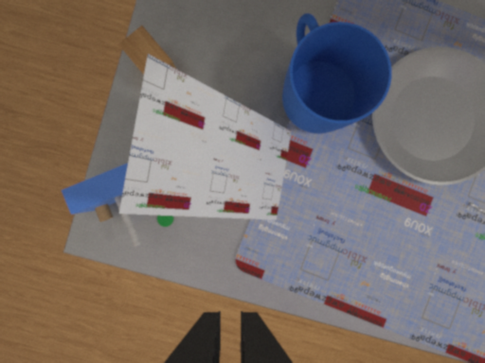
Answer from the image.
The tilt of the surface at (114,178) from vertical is 90 deg.
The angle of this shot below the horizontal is 89 deg.
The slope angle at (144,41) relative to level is 0 deg.
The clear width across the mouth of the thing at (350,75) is 9.2 centimetres.
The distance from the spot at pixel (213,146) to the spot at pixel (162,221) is 14.6 centimetres.
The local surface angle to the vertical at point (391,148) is 60 deg.
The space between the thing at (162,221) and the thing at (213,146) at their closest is 1.2 centimetres.
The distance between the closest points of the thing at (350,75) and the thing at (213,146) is 0.9 centimetres.
